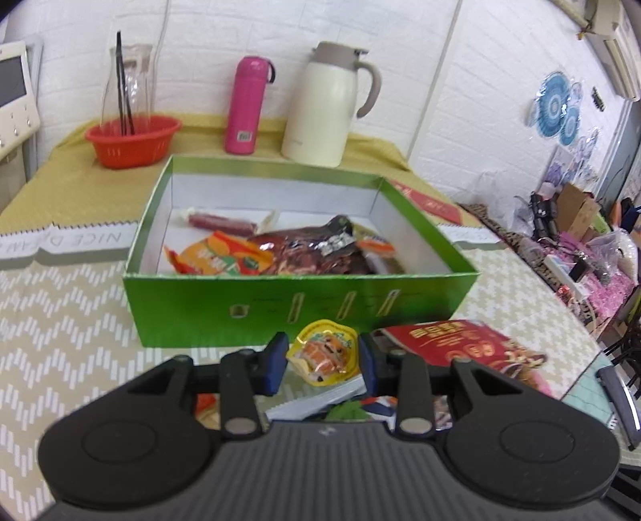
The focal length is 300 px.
Depth comparison of the small yellow jelly cup at x=325, y=355 and the green box at x=299, y=299: the farther is the green box.
The cream thermos jug at x=333, y=106 and the red basket at x=132, y=138 differ in depth, and the closer of them is the red basket.
Out of point x=416, y=188 and the pink bottle at x=246, y=106, the one further from the camera is point x=416, y=188.
